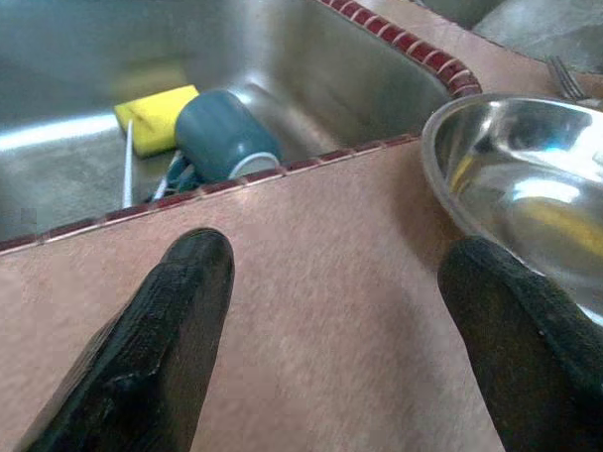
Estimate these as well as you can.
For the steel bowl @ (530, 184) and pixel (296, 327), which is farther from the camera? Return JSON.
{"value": "steel bowl @ (530, 184)"}
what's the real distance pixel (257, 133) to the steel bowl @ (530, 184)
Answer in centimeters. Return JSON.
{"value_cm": 24.7}
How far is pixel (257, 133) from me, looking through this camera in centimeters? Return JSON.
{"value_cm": 37.3}
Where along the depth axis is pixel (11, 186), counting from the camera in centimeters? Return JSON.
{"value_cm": 38.4}
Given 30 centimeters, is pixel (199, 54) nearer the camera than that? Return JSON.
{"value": false}
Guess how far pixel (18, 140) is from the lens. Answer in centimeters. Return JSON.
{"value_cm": 40.2}
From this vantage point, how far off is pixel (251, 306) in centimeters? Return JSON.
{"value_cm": 13.3}
